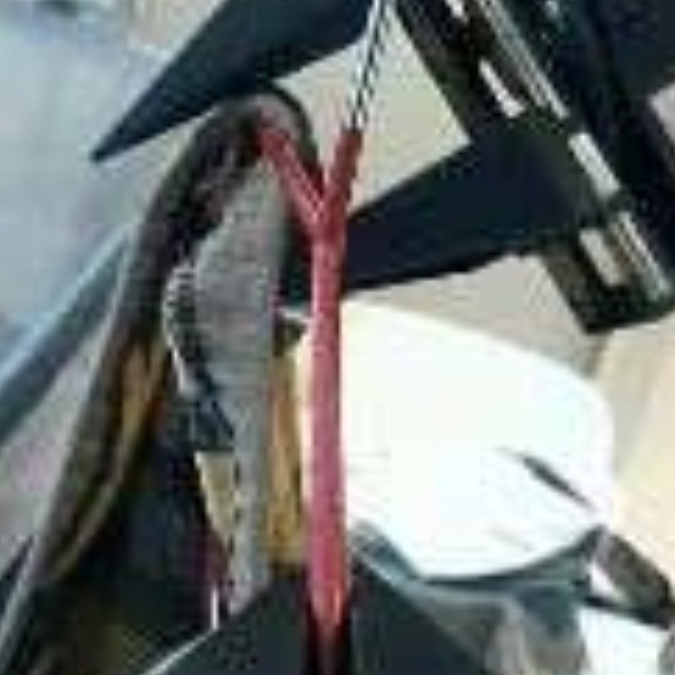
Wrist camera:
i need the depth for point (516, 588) 1201 mm.
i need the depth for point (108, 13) 1972 mm.
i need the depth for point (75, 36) 1977 mm.
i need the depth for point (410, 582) 1138 mm.
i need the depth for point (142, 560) 147 mm.
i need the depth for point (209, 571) 149 mm.
